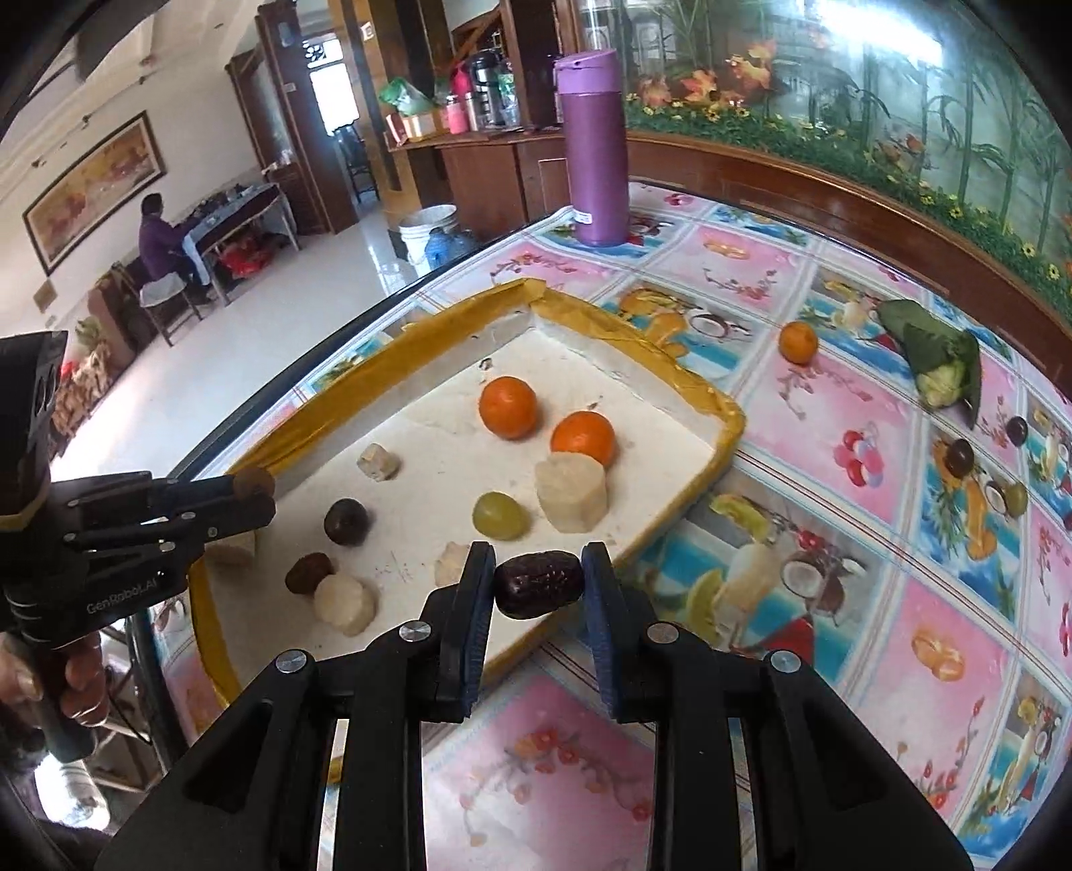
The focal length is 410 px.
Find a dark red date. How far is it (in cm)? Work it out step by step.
Pixel: (539, 583)
Edge pixels: (529, 553), (547, 614)
Apparent size = √((547 − 529)² + (614 − 553)²) = 64 px
Actual size ≈ 1.9 cm
Depth = focal length × actual size ÷ apparent size = 410 × 1.9 ÷ 64 = 12.2 cm
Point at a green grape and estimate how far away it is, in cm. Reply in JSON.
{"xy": [499, 514], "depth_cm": 19.6}
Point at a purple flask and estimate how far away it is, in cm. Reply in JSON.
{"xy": [595, 147], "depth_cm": 32.3}
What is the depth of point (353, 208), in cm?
311.1
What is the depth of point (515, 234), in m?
0.424
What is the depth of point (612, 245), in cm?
40.2
